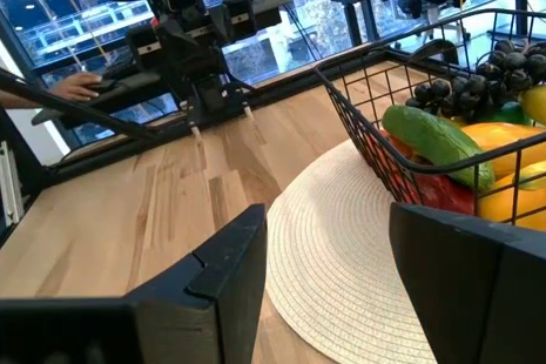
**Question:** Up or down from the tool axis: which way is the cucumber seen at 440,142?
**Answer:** down

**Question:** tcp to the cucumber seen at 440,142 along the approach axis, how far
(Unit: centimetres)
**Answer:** 19.7 centimetres

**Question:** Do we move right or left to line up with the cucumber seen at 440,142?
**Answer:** right

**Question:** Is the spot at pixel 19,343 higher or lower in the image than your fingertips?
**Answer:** lower

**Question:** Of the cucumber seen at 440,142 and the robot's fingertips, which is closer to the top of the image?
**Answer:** the cucumber seen at 440,142

